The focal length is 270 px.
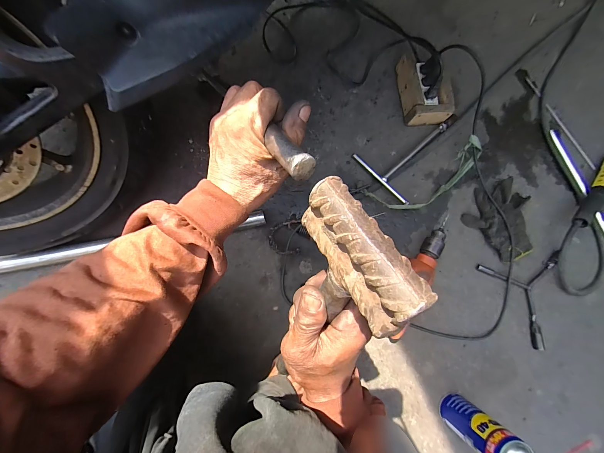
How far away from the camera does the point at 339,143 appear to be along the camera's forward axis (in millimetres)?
607

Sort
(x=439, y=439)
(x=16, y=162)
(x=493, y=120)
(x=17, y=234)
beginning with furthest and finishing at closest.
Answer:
(x=493, y=120) > (x=439, y=439) > (x=17, y=234) > (x=16, y=162)

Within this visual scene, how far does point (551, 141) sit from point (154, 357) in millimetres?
871

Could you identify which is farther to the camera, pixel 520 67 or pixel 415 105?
pixel 520 67

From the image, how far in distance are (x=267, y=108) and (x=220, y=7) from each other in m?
0.123

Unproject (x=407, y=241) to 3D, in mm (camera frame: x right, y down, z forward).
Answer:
(230, 33, 591)

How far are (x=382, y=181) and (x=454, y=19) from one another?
1.560ft

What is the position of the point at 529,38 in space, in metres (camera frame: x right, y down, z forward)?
(0.564, -0.465, 0.668)

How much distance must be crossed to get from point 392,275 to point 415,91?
1.866 feet

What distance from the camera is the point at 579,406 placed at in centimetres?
56.7

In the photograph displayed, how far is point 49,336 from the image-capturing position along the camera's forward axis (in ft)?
0.556

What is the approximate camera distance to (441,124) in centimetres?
61.2

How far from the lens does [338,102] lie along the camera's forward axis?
61.7 cm

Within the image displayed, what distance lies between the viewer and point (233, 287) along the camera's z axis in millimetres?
552

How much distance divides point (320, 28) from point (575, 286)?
805mm

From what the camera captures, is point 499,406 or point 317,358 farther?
point 499,406

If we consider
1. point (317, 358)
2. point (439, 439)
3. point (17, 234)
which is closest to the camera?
point (317, 358)

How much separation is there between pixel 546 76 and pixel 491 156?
248 millimetres

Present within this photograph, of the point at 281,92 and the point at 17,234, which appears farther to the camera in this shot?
the point at 281,92

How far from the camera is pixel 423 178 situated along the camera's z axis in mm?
615

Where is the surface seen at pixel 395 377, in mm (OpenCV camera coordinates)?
(193, 312, 556)

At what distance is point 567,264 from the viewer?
0.584 metres

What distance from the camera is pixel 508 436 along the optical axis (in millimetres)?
421
